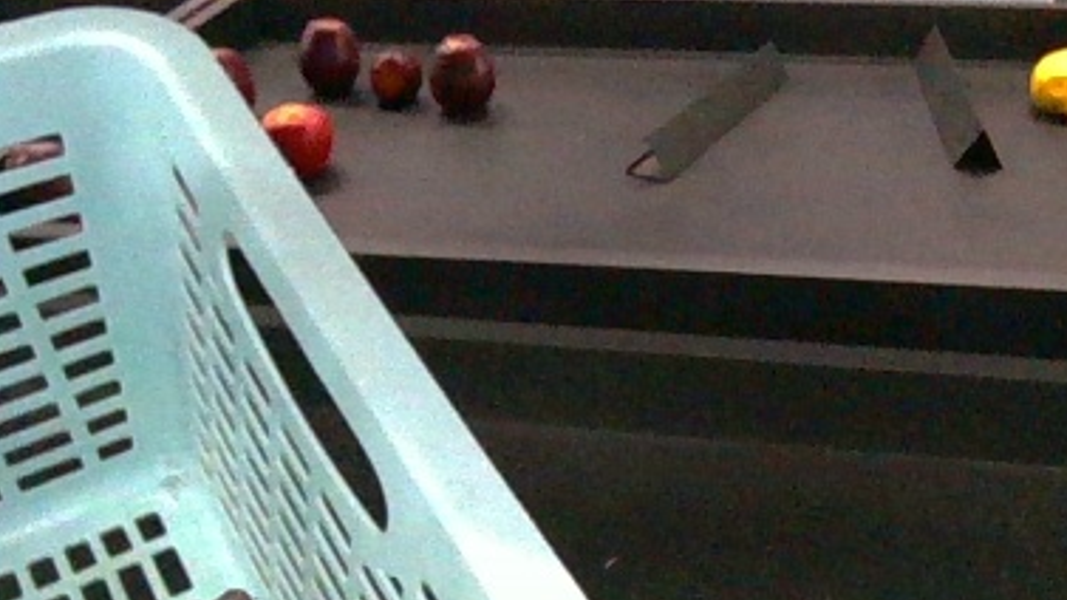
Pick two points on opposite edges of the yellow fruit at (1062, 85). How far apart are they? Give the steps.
Actual size ≈ 8.2 cm
Opposite edges: (1062, 49), (1062, 120)
Apparent size = 120 - 49 = 71 px
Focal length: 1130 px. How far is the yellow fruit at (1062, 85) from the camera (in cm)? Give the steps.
Distance from the camera = focal length × actual size / apparent size = 1130 × 8.2 / 71 = 130.5 cm
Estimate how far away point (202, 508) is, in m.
0.450
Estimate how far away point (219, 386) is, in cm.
37.5
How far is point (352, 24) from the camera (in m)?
1.513
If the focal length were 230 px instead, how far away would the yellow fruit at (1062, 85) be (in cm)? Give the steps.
Distance from the camera = focal length × actual size / apparent size = 230 × 8.2 / 71 = 26.6 cm
